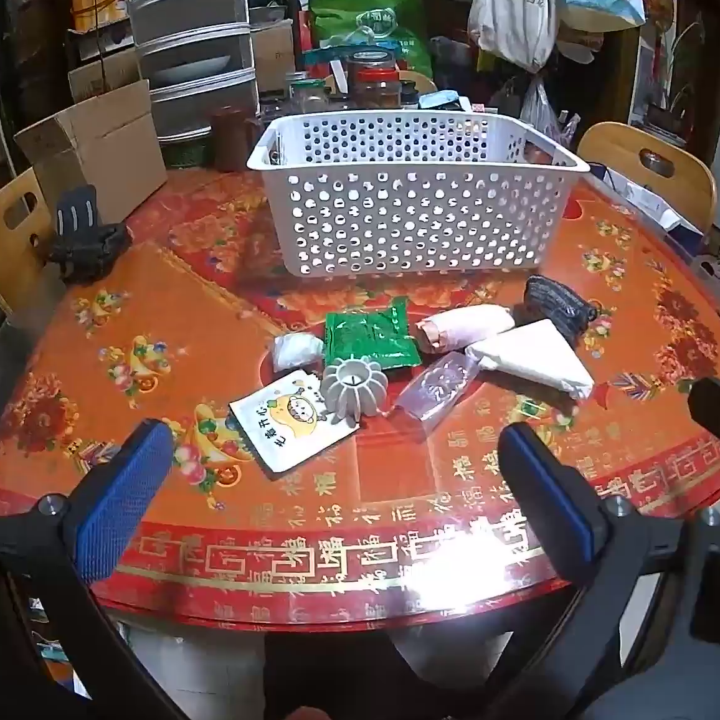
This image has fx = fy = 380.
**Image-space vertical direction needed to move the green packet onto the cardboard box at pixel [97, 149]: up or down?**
up

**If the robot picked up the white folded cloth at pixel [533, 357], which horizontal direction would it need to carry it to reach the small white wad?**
left

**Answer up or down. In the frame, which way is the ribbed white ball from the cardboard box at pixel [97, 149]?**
down

